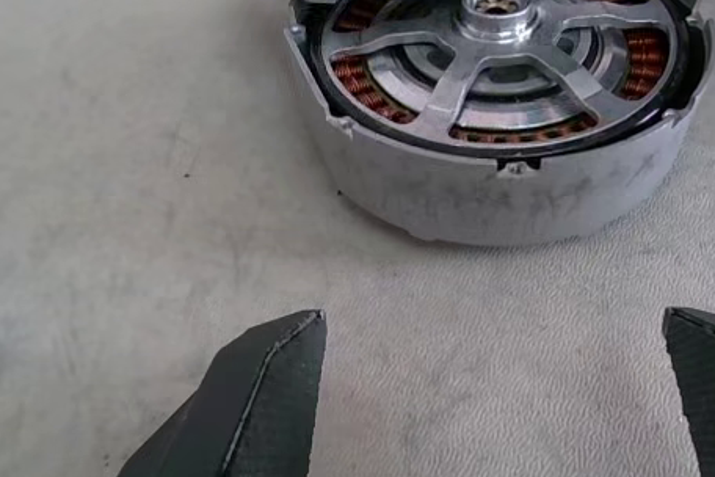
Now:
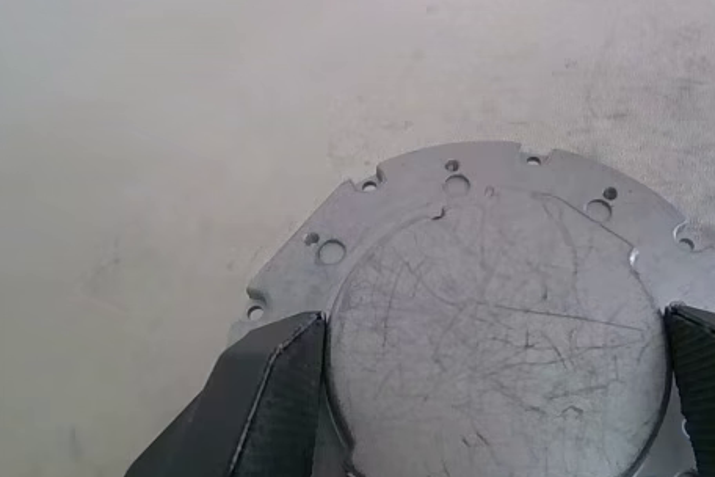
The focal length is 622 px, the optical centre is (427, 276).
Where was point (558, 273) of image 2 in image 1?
out of view
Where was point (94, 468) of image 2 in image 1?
[111, 78]
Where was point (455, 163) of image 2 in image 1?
out of view
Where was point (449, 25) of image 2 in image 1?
out of view
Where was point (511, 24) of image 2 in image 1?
out of view
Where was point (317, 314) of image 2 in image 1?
on the gripper
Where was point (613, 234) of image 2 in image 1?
out of view
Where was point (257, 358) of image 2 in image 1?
on the gripper
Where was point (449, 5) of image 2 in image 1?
out of view
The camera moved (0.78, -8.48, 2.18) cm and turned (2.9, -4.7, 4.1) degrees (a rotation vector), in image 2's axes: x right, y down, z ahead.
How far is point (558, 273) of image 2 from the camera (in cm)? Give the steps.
Same point in image 1: out of view, so can't triangulate
Depth by eye ≈ 10.6 cm
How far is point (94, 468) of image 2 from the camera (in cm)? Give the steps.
Same point in image 1: (111, 78)
Lens distortion: small
Corrected for the turn = (111, 78) rotated by (-2.9, 4.7, -4.1) degrees = (165, 139)
Parallax in y = 139 − 468 = -329 px
Pixels from centre = 139 − 276 = -137 px
Depth = (focal length × move down − pixels from centre × move ahead) / parallax = (622 × (-8.48) − (-137) × 2.18) / (-329) = (-5274.56 − (-298.66)) / (-329) = -4975.9 / (-329) = 15.1 cm
